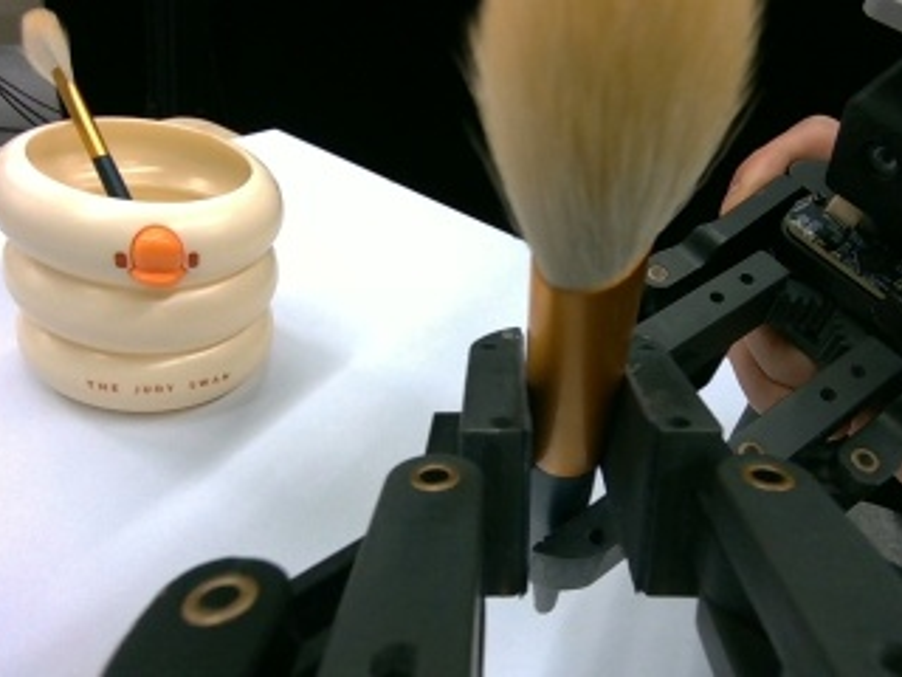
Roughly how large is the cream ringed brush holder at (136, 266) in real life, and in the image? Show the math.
Actual span ~ 12.7 cm
Edge pixels: (132, 119), (132, 410)
Apparent span = 410 - 119 = 291 px
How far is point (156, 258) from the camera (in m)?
0.212
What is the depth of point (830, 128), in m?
0.176
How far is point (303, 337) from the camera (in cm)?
33.4
